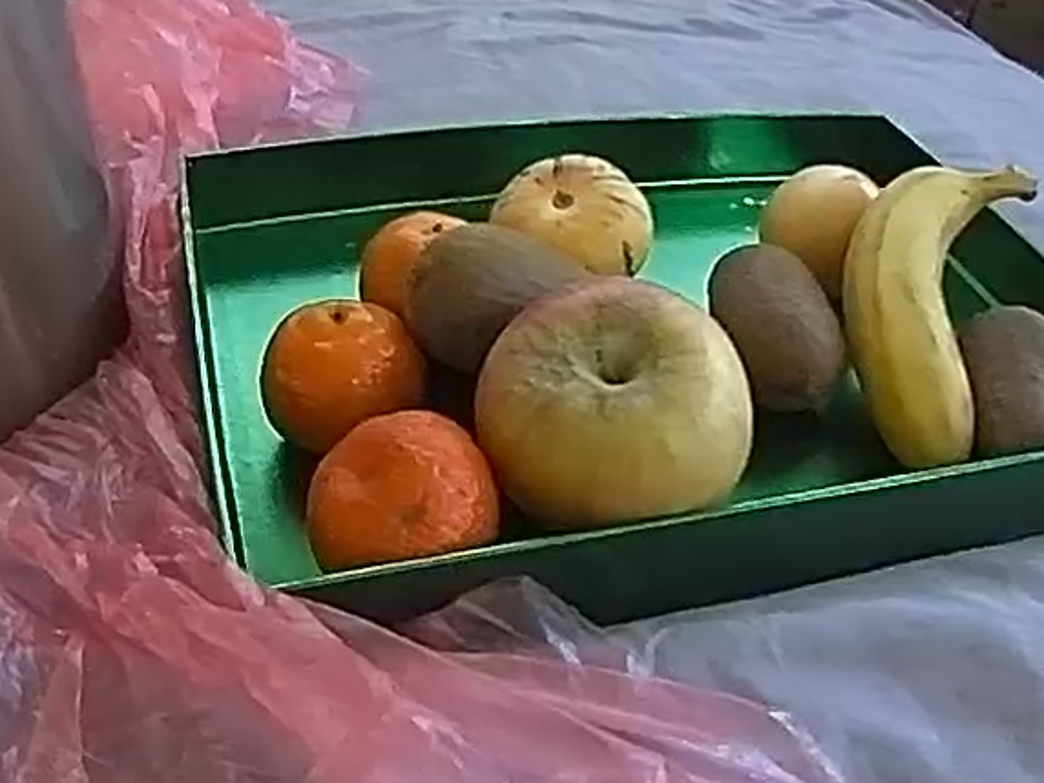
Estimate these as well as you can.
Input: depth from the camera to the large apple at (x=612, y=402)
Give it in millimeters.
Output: About 254 mm
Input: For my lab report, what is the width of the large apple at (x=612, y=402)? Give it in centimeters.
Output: About 6.4 cm
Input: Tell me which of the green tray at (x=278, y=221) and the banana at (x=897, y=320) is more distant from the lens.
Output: The green tray
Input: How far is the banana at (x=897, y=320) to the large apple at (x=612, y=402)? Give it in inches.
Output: About 4.6 in
